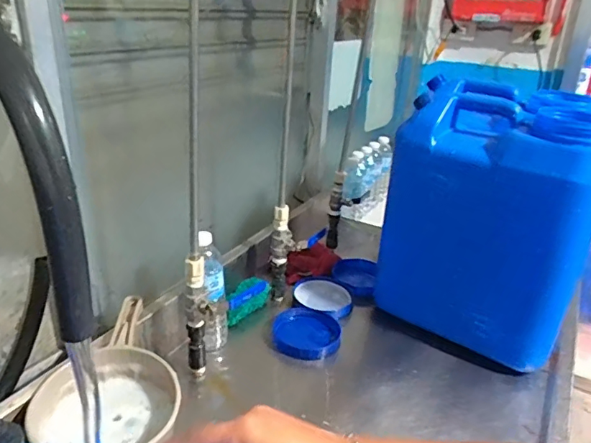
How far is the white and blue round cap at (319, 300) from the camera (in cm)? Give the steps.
Edges: (294, 286), (353, 306)
Actual span ≈ 12.3 cm
Span in pixels = √((353 - 294)² + (306 - 286)²) = 62 px
Focal length ≈ 500 px
Distance = focal length × actual span / span in pixels = 500 × 12.3 / 62 = 99.2 cm
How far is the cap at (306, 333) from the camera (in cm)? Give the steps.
Edges: (270, 332), (341, 332)
Actual span ≈ 12.6 cm
Span in pixels = 341 - 270 = 71 px
Distance = focal length × actual span / span in pixels = 500 × 12.6 / 71 = 88.7 cm
